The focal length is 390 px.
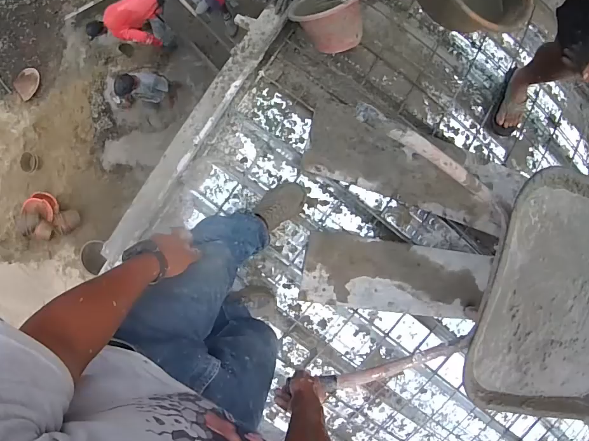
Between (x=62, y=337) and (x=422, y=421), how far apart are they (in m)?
1.525

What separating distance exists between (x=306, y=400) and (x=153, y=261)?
1.191 ft

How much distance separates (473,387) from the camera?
0.876 metres

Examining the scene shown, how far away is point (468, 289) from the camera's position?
131.8 centimetres

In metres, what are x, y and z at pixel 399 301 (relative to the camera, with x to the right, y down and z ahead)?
(0.370, 0.275, 1.300)

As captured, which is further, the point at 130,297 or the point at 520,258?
the point at 520,258

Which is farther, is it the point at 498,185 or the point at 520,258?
the point at 498,185

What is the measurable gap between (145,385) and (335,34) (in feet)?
3.311

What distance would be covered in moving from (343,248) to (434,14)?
0.773 metres

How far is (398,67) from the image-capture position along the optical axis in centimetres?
124.5

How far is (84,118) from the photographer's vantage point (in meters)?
4.056

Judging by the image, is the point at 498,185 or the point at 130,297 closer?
the point at 130,297

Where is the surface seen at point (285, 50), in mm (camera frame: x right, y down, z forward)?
(-9, -575, 1250)

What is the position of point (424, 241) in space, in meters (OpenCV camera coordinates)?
(0.453, 0.074, 1.302)

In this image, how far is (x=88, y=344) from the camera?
1.216 feet

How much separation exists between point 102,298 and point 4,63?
5.692 meters

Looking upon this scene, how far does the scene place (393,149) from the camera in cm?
123.6

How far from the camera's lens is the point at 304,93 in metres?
1.240

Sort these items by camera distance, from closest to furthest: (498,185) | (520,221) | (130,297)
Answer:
(130,297)
(520,221)
(498,185)

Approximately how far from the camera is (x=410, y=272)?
129.6 cm

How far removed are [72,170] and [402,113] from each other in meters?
4.128

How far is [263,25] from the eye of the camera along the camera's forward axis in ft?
5.041

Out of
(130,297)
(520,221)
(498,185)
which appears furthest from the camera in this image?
(498,185)
